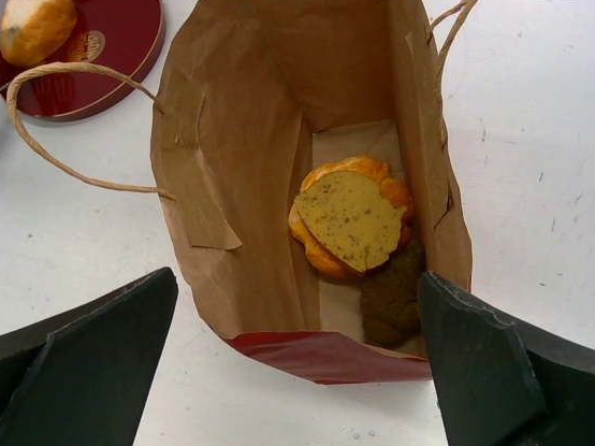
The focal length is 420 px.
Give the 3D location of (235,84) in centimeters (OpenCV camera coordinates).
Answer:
(-5.5, -12.3, 37.9)

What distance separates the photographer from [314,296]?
18.75 inches

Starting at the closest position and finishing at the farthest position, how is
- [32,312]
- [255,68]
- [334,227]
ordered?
1. [255,68]
2. [334,227]
3. [32,312]

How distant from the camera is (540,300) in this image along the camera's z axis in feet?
1.39

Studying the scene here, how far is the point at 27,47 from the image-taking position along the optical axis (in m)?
0.69

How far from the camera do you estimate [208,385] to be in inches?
18.62

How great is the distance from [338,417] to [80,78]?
2.106 feet

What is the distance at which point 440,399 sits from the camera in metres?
0.12

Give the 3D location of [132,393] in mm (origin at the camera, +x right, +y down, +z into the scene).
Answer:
(-46, 48, 117)

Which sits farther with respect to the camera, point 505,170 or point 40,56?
point 40,56

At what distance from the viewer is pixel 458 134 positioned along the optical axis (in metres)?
0.51

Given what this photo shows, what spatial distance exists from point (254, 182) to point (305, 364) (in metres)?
0.19

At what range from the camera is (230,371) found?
473 mm

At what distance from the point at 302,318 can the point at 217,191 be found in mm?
180

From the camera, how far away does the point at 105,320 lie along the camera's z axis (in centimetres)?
10.3

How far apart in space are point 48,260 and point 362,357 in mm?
506

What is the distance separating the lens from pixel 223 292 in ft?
0.81

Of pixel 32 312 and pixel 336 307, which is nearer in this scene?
pixel 336 307

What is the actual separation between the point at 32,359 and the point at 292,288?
0.36 meters

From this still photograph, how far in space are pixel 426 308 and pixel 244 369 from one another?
14.73 inches

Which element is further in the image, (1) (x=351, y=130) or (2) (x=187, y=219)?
(1) (x=351, y=130)

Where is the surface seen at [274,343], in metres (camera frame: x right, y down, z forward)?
(-0.012, 0.062, 0.215)

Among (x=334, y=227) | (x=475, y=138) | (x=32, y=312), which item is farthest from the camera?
(x=32, y=312)
